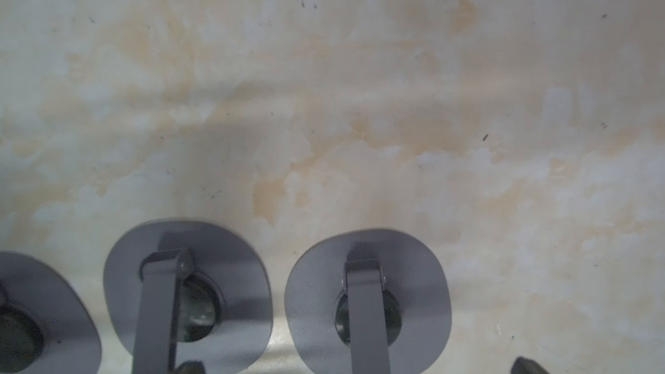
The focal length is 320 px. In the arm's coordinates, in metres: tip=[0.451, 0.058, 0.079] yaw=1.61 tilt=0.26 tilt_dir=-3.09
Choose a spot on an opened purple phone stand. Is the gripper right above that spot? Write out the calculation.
Opened purple phone stand: pixel (418, 302)
Spot straight below the gripper: (362, 288)
Error right in the image ~ 0.028 m
Error up in the image ~ -0.017 m
Image right, in the arm's axes = (cos(yaw), sin(yaw)) = (cos(1.61), sin(1.61)) = (-0.039, 0.999)
Image up, in the arm's axes = (-sin(yaw), cos(yaw)) = (-0.999, -0.039)
Move = error right * image right + error up * image up = 0.028 * (-0.039, 0.999) + (-0.017) * (-0.999, -0.039) = (0.016, 0.029) m
Goal = tip + move = (0.451, 0.058) + (0.016, 0.029) = (0.467, 0.087) m
Distance to move = sqrt(0.016**2 + 0.029**2) = 0.033 m
Lined up (within 0.02 m)? 0.033 >= 0.02, so no
